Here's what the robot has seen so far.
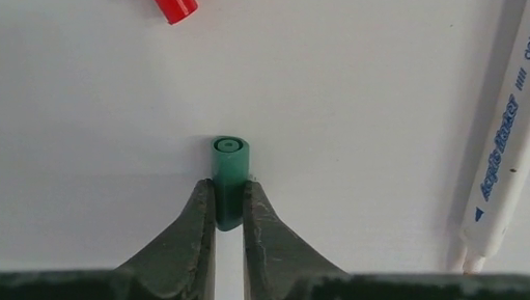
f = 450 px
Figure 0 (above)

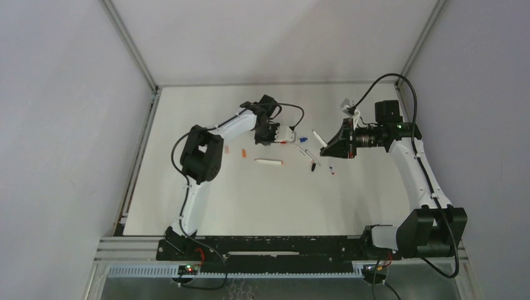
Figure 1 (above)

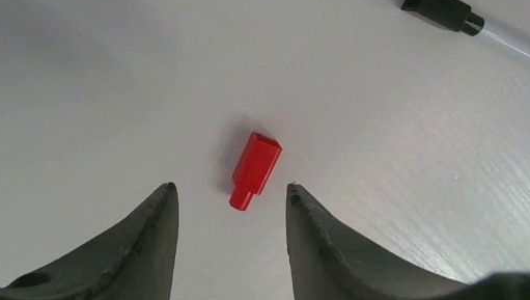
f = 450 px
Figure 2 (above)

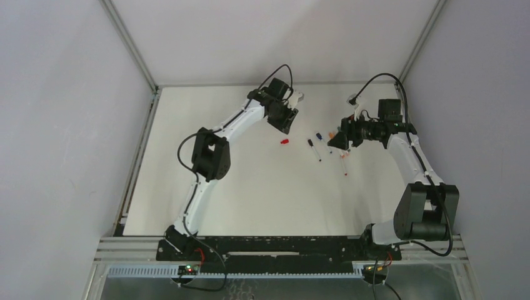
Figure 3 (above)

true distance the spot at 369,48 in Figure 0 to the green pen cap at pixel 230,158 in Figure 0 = 50 mm.
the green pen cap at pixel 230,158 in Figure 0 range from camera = 134 mm.
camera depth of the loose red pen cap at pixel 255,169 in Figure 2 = 194 mm.
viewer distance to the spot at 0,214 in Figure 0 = 169 mm.
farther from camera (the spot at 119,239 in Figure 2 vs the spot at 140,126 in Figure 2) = The spot at 140,126 in Figure 2.
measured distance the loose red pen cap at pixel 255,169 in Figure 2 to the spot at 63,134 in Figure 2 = 83 mm.
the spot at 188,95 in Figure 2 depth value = 186 mm.
